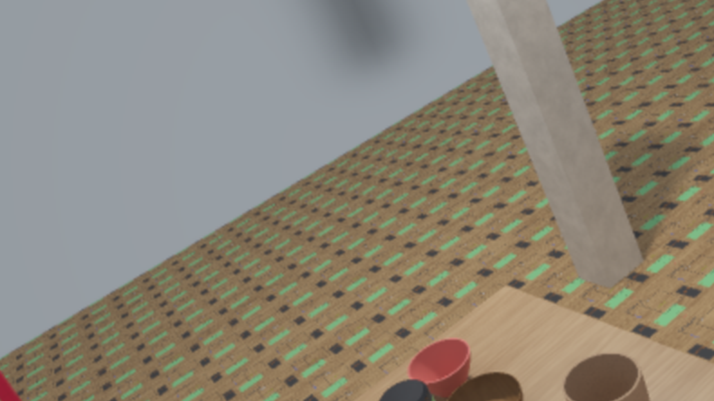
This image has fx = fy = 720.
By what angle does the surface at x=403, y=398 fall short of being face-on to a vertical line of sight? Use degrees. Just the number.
1
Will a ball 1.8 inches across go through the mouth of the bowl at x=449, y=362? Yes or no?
Yes.
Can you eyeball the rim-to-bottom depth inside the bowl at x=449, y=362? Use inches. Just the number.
1.7
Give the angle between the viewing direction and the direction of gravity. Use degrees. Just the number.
72
